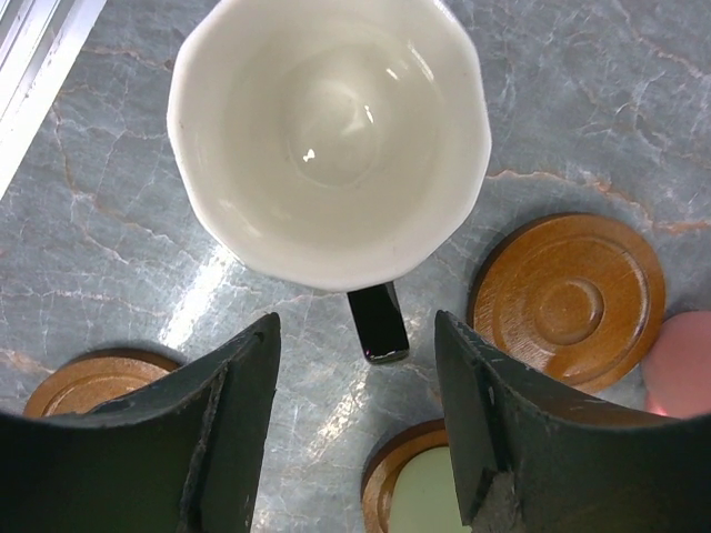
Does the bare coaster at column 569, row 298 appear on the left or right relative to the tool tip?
Right.

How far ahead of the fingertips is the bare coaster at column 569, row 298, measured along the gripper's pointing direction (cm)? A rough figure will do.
Roughly 6 centimeters.

